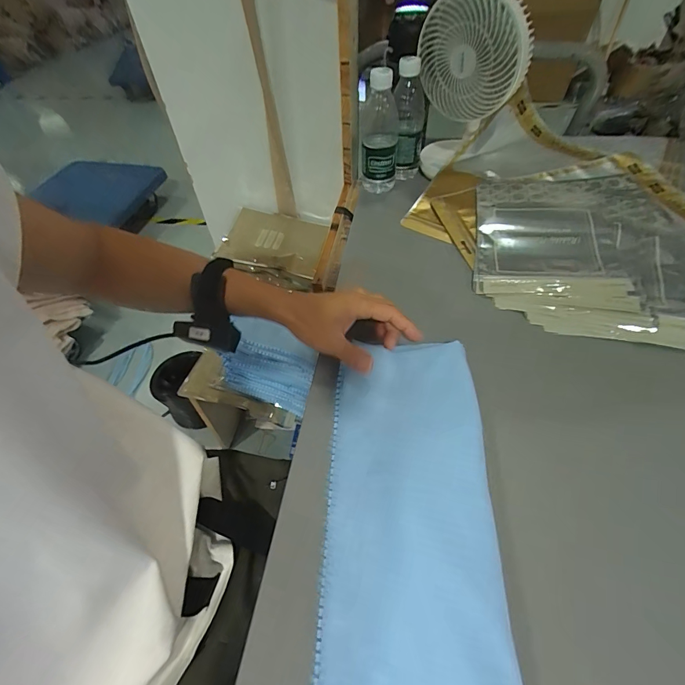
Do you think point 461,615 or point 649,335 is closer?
point 461,615

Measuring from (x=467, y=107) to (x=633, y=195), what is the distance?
0.294 m

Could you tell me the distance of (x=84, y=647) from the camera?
260 millimetres

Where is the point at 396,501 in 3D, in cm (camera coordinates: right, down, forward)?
(4.6, 13.5, 31.9)

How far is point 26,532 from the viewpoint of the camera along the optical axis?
0.209m

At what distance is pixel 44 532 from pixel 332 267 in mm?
432

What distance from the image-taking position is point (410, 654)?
0.258 m

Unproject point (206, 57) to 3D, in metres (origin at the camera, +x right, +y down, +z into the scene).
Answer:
(-0.216, -0.450, 0.594)

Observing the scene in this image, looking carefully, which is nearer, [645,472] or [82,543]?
[82,543]

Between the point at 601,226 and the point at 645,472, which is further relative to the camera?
the point at 601,226

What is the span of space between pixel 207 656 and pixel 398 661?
0.195 m

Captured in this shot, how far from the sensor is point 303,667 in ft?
1.149

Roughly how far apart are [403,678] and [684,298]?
0.507m

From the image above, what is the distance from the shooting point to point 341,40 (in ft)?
1.675

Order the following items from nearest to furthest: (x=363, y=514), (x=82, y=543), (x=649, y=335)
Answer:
(x=82, y=543)
(x=363, y=514)
(x=649, y=335)

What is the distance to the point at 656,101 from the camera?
107.3cm

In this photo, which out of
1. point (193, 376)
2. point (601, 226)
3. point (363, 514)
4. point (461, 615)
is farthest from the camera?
point (193, 376)

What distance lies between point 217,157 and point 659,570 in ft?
2.741

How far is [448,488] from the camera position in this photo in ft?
1.049

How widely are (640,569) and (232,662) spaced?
375mm

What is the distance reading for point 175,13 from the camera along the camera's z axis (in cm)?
56.1

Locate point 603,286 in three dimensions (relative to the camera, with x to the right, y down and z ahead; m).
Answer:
(0.320, -0.068, 0.461)

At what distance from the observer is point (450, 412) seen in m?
0.361
